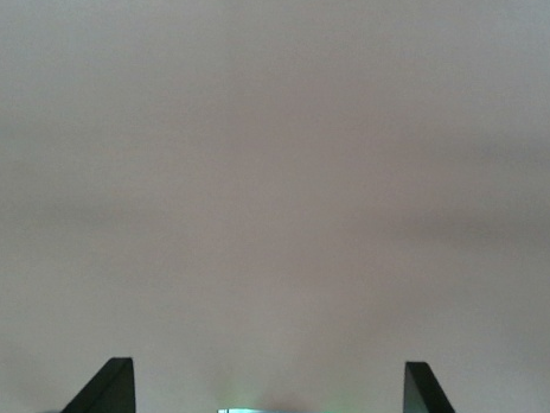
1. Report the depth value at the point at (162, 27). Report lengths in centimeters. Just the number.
54.0
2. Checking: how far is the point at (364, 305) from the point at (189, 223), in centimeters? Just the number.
27.3
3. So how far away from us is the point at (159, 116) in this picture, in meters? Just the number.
0.578
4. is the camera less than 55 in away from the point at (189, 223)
yep
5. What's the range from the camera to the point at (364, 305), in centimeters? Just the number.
65.4
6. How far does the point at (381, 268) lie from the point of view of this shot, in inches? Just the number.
24.9
